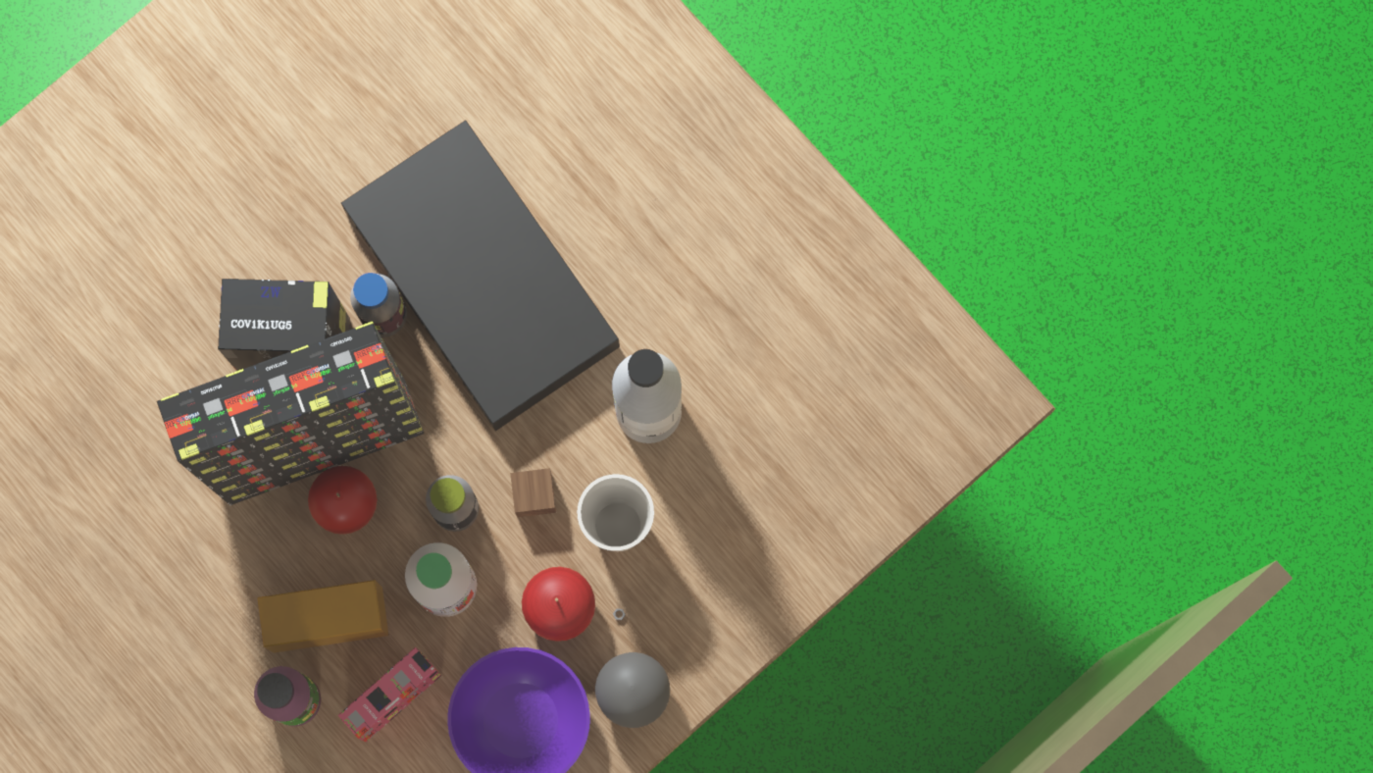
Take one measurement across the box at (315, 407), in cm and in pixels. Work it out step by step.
Actual span: about 19.4 cm
Edge pixels: (176, 459), (402, 376)
Span in the image = sqrt((402 - 176)^2 + (459 - 376)^2) = 241 px
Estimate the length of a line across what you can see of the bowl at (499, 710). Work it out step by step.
Actual span: about 12.4 cm
Edge pixels: (448, 710), (588, 710)
Span in the image = 588 - 448 = 140 px
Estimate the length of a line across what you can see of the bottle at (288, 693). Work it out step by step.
Actual span: about 4.6 cm
Edge pixels: (275, 720), (299, 671)
Span in the image = sqrt((299 - 275)^2 + (720 - 671)^2) = 55 px
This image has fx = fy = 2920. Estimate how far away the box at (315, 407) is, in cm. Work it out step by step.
Depth = focal length * actual span / span in the image = 2920 * 19.4 / 241 = 235.1 cm
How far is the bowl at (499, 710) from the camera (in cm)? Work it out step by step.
Depth = focal length * actual span / span in the image = 2920 * 12.4 / 140 = 258.6 cm
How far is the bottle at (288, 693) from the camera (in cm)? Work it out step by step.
Depth = focal length * actual span / span in the image = 2920 * 4.6 / 55 = 244.2 cm
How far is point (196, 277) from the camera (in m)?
2.682
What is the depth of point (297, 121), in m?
2.707
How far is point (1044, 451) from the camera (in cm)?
346.7
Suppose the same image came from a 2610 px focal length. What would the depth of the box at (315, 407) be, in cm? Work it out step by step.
Depth = focal length * actual span / span in the image = 2610 * 19.4 / 241 = 210.1 cm
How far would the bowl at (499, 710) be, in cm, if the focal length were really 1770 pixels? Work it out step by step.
Depth = focal length * actual span / span in the image = 1770 * 12.4 / 140 = 156.8 cm
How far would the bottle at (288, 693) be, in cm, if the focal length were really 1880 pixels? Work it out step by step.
Depth = focal length * actual span / span in the image = 1880 * 4.6 / 55 = 157.2 cm
